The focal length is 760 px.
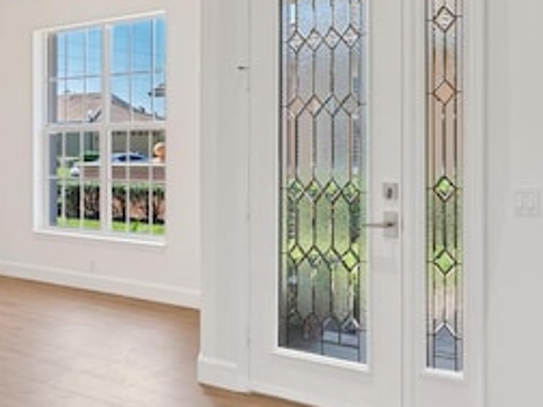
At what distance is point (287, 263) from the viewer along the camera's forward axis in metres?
3.88

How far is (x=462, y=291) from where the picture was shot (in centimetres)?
316

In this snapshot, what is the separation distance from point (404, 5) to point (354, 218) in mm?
1013

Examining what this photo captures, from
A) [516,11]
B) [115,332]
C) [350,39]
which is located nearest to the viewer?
[516,11]

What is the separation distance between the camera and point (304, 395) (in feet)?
12.5

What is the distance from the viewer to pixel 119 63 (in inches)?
277

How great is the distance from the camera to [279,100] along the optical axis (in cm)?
384

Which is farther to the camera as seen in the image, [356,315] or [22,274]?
[22,274]

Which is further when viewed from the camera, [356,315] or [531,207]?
[356,315]

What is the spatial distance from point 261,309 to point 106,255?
133 inches

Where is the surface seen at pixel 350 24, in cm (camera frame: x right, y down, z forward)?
(37, -84, 353)

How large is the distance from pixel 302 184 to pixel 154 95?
3229mm

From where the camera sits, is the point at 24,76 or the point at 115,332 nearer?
the point at 115,332

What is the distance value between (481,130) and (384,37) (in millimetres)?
671

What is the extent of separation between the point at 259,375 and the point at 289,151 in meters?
1.15

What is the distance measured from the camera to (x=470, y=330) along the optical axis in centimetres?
310

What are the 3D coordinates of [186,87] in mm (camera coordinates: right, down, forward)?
(-646, -933, 6251)

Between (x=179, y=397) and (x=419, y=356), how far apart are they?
1372mm

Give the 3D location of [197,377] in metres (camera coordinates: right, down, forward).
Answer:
(-0.37, 0.94, 4.38)

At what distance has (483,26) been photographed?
296cm

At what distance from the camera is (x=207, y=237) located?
4.18m

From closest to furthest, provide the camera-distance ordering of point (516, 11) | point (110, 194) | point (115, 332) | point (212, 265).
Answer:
point (516, 11)
point (212, 265)
point (115, 332)
point (110, 194)

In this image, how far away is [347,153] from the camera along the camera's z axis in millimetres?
3571
